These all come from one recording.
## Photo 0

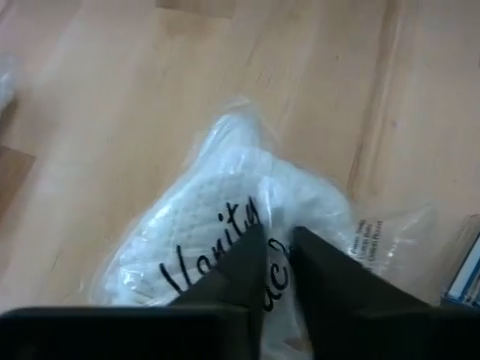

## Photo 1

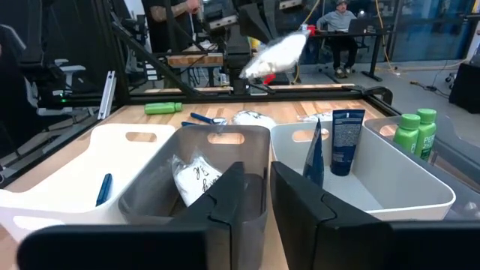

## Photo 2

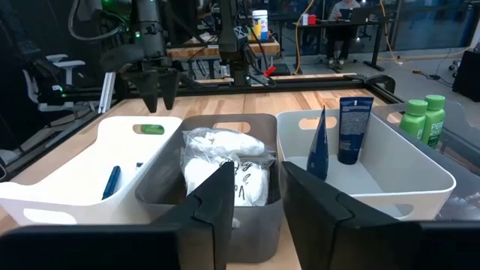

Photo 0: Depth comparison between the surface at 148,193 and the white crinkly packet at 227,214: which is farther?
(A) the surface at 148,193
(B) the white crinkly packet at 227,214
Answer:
(A)
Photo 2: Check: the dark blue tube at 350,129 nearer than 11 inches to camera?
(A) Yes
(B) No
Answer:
(B)
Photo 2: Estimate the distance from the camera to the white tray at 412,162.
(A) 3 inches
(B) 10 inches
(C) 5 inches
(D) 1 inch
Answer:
(B)
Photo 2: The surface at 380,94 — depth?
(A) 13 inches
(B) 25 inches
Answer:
(B)
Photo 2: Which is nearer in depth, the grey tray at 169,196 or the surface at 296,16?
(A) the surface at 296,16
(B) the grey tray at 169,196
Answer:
(B)
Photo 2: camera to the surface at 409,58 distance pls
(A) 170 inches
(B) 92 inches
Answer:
(A)
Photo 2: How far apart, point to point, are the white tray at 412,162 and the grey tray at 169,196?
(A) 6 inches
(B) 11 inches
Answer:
(B)
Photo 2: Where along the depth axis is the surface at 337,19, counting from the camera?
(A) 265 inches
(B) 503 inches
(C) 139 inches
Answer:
(C)
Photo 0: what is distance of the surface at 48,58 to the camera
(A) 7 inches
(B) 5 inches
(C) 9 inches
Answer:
(A)
